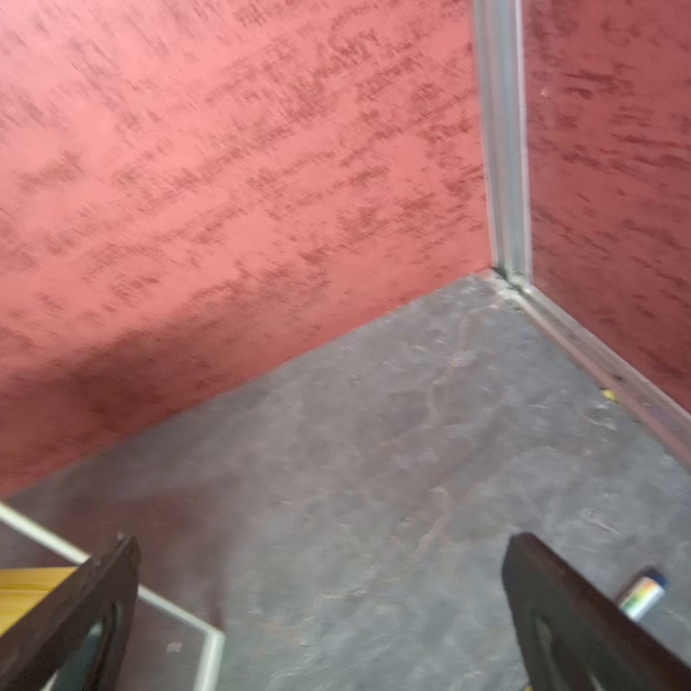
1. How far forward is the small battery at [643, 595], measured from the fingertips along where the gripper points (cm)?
9.7 centimetres
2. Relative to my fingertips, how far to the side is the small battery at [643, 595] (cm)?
right: 21.5 centimetres
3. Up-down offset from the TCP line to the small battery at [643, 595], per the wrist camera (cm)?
down: 16.7 centimetres
